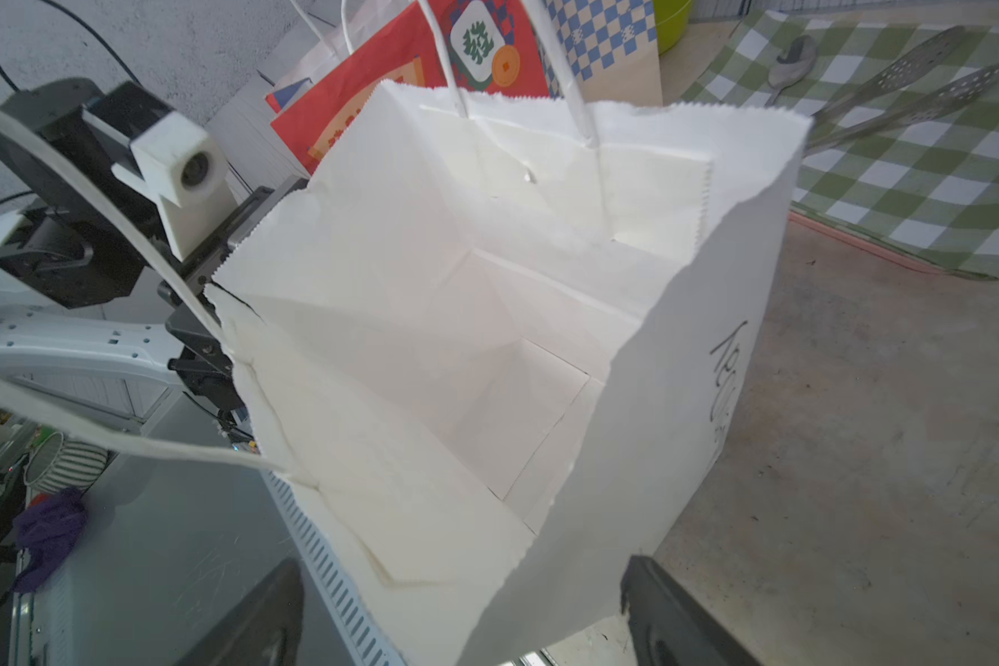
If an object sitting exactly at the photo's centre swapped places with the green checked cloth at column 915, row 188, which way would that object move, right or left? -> right
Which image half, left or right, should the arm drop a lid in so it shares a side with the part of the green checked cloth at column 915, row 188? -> right
